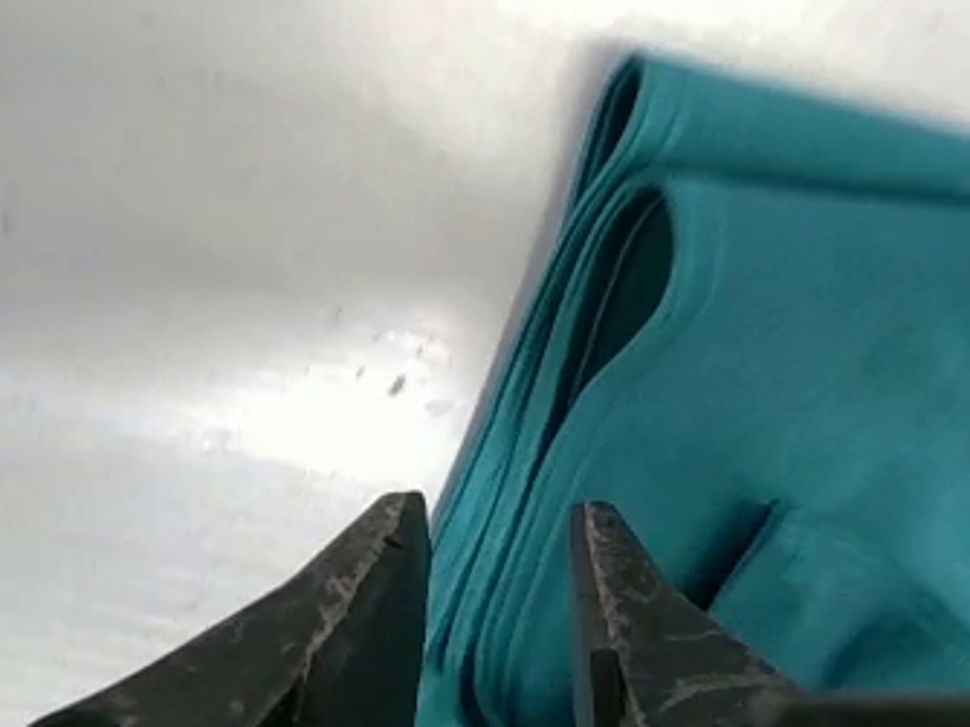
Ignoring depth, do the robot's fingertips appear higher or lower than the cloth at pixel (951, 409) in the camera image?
lower
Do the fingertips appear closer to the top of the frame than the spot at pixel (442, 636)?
yes
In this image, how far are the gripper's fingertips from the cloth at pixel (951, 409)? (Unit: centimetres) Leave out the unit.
11.7
